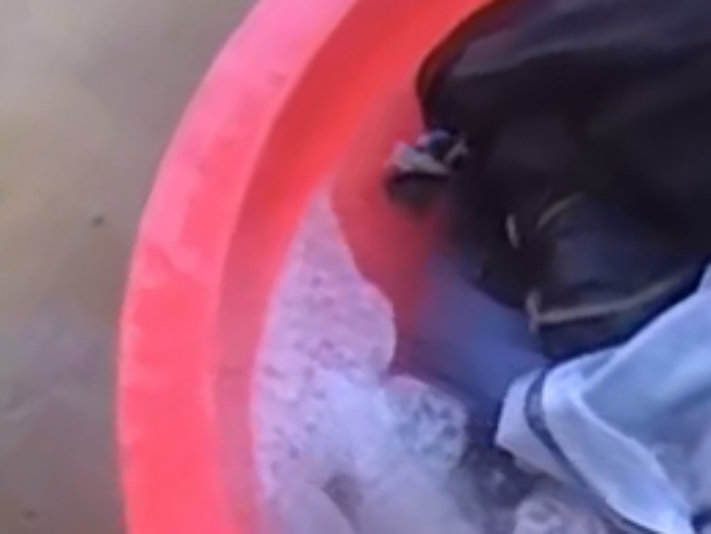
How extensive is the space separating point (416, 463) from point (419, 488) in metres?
0.011

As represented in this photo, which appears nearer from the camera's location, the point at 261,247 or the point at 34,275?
the point at 261,247

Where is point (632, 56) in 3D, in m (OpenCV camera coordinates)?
(0.114, -0.087, 0.728)

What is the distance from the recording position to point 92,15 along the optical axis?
3.359 ft

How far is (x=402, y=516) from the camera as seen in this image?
724 mm

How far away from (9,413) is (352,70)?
0.248 metres

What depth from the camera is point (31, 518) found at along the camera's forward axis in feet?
2.805

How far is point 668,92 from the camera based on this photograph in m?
0.723

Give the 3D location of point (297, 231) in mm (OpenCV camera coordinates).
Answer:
(-26, -16, 801)

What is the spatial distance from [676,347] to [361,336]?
0.448 feet

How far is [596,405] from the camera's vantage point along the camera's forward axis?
0.716m

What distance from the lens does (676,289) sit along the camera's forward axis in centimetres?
75.6

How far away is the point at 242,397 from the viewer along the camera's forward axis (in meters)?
0.743

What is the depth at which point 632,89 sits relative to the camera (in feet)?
2.387

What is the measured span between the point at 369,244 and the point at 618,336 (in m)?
0.140

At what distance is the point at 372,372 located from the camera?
762 mm

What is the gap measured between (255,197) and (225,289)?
0.159 ft

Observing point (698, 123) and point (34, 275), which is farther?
point (34, 275)

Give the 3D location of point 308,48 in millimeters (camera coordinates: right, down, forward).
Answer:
(-21, -96, 775)
